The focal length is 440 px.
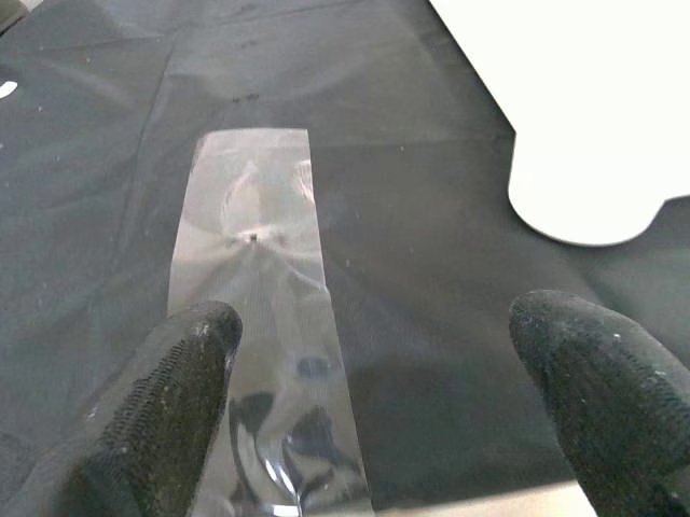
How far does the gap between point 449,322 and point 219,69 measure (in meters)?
0.27

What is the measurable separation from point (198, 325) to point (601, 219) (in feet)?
0.54

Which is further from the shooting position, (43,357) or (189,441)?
(43,357)

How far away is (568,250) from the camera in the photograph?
0.610 feet

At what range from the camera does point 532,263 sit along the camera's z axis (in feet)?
0.60

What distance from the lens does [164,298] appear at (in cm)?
18.5

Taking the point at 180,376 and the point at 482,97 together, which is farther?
the point at 482,97

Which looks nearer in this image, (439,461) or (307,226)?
(439,461)

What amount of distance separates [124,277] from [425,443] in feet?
0.48

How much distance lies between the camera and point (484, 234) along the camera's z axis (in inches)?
7.65

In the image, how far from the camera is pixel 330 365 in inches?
6.22

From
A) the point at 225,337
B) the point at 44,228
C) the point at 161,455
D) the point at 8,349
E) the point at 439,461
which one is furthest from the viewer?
the point at 44,228

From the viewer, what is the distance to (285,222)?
20.3 cm

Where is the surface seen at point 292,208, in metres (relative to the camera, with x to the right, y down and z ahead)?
(-0.025, -0.024, 0.210)

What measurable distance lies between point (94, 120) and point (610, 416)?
0.33 m

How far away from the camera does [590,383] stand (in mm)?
73

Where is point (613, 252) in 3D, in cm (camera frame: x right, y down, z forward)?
(11.5, -0.2, 18.4)

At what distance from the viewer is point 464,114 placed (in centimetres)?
25.5

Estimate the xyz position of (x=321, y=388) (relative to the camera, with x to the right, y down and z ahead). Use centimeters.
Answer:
(-0.8, 4.6, 15.2)

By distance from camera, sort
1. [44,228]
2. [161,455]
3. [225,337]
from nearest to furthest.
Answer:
[161,455]
[225,337]
[44,228]

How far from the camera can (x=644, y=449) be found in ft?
0.21

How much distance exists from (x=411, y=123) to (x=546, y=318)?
0.626 ft

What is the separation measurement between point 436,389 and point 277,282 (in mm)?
76
